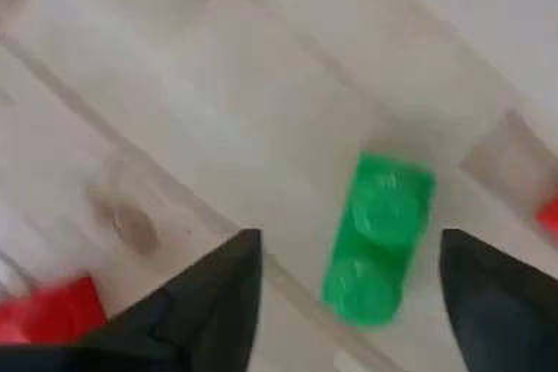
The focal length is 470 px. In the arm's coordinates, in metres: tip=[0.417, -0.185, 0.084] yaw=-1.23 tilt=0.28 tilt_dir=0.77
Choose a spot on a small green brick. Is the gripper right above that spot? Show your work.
Small green brick: at (376, 239)
Where the gripper would land: (362, 209)
Error right in the picture ≈ 0.005 m
Error up in the picture ≈ -0.011 m
Picture right, in the arm's axes = (cos(yaw), sin(yaw)) = (cos(-1.23), sin(-1.23)) = (0.334, -0.942)
Picture up, in the arm's axes = (-sin(yaw), cos(yaw)) = (0.942, 0.334)
Move = error right * picture right + error up * picture up = 0.005 * (0.334, -0.942) + (-0.011) * (0.942, 0.334) = (-0.009, -0.008) m
Target = tip + move = (0.417, -0.185) + (-0.009, -0.008) = (0.408, -0.193) m
Length of the move = sqrt((-0.009)^2 + (-0.008)^2) = 0.012 m
Lined up (within 0.02 m)? 0.012 < 0.02, so yes
